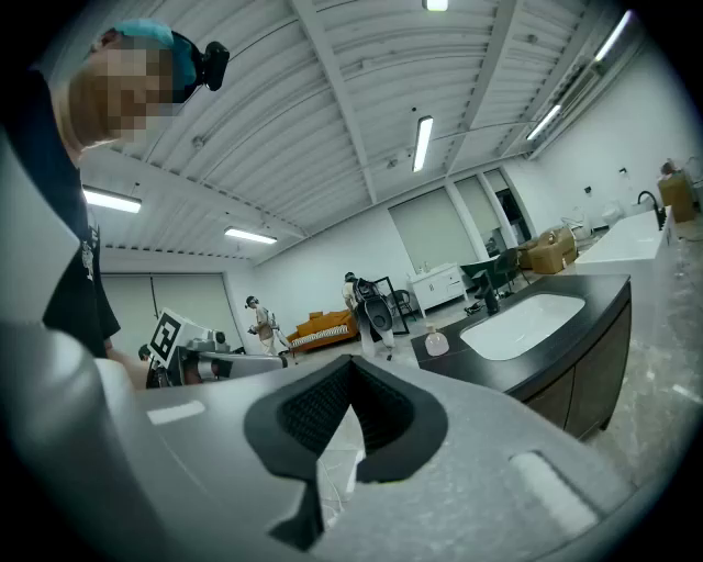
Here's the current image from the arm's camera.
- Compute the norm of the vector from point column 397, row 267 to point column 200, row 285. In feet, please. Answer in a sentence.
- The estimated distance from point column 200, row 285 to point column 397, row 267 is 14 ft.
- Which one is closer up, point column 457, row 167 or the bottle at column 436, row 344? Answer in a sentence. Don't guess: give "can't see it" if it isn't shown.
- Of point column 457, row 167 and the bottle at column 436, row 344, the shallower in depth is the bottle at column 436, row 344.
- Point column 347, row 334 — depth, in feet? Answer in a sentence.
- From the lens, point column 347, row 334 is about 11 ft away.
